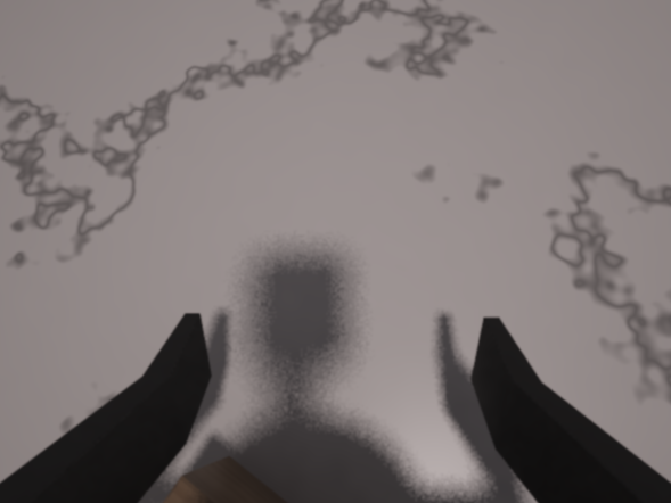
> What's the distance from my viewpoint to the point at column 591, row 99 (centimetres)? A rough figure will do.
about 17 centimeters
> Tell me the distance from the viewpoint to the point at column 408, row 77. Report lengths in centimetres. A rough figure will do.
about 18 centimeters
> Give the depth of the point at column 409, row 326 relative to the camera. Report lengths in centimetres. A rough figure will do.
about 15 centimeters
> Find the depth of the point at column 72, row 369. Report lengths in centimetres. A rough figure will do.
about 15 centimeters
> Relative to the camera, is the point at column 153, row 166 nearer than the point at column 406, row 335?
no
